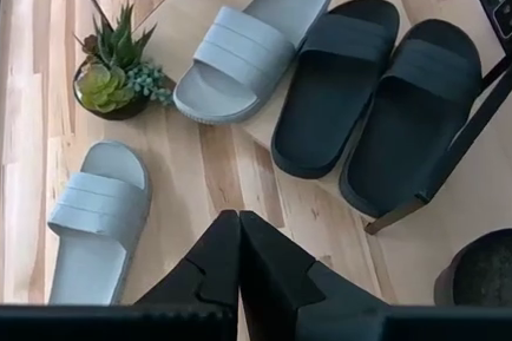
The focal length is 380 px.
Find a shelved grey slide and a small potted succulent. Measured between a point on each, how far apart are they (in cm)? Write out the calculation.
Shelved grey slide: pixel (97, 218), depth ≈ 43.7 cm
Small potted succulent: pixel (118, 79), depth ≈ 47.9 cm
Gap in the image plane ≈ 16.9 cm
Depth gap = 47.9 − 43.7 = 4.2 cm
Distance = √(gap in the image plane² + depth gap²) = √(16.9² + 4.2²) = 17.4 cm
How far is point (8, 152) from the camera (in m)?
0.56
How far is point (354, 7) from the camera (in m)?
0.45
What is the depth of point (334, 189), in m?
0.43
